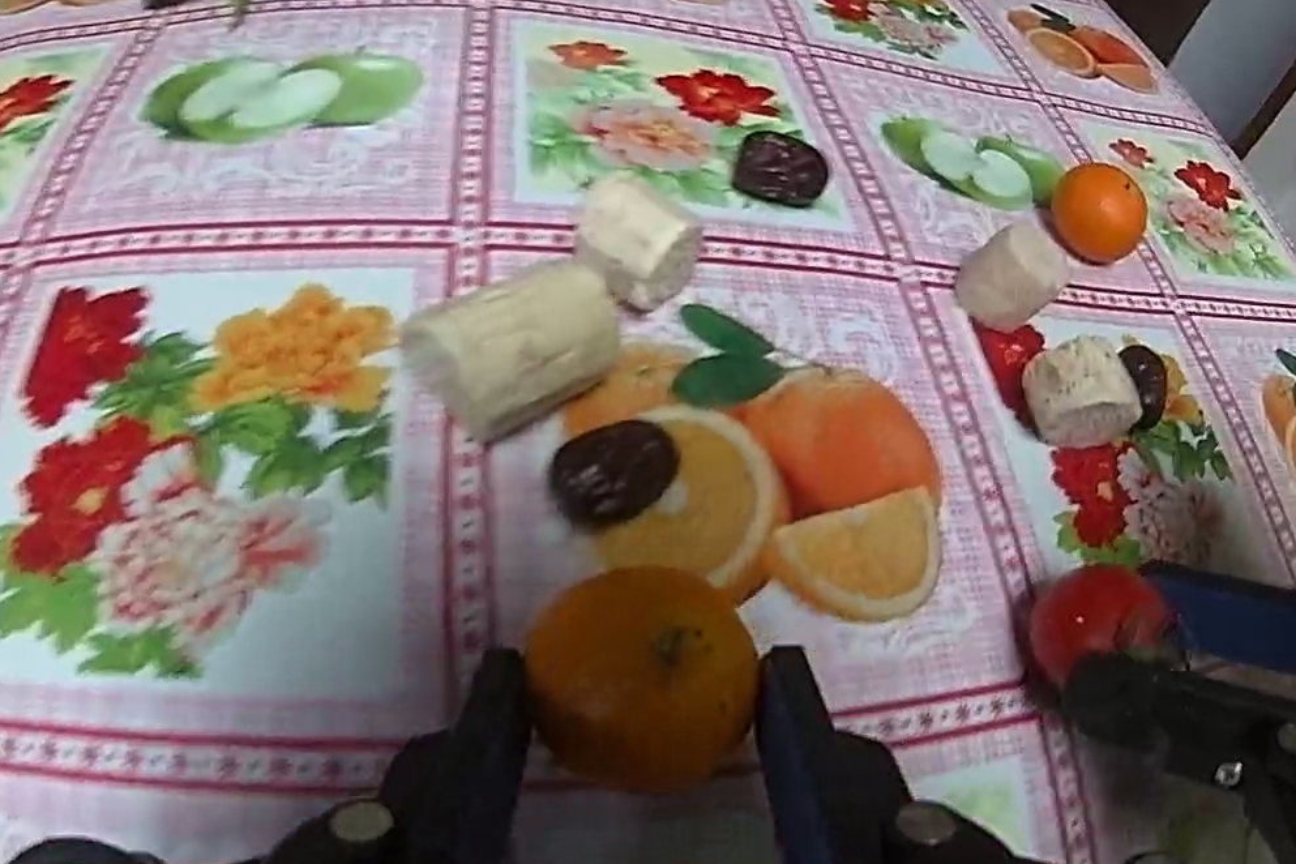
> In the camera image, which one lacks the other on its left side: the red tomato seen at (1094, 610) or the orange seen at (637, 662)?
the orange
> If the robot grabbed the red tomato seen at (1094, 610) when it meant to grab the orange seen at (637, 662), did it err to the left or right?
right
